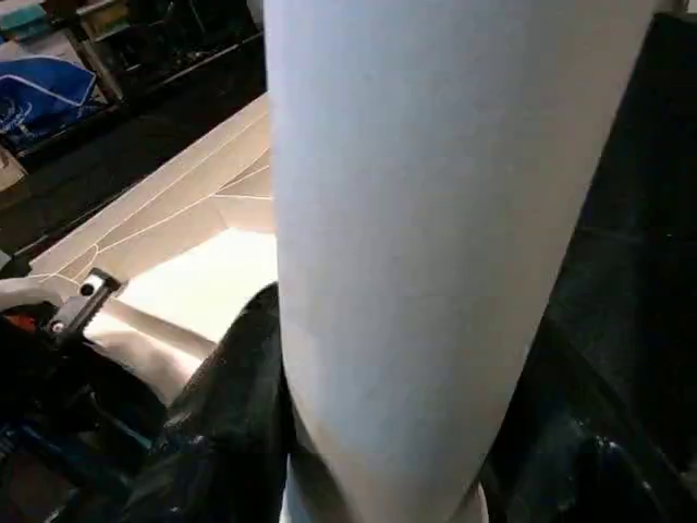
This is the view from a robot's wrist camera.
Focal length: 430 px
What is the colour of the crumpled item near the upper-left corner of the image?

The crumpled item is blue.

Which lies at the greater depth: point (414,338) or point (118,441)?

Point (118,441).

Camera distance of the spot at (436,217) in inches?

1.9 inches.

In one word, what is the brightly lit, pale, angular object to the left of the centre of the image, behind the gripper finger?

Box

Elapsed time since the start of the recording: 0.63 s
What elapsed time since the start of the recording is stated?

0.63 s

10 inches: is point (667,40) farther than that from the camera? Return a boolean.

True

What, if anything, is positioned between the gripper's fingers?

A large, smooth, pale cylindrical object is between the gripper's fingers.

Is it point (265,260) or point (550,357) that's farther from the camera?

Point (265,260).

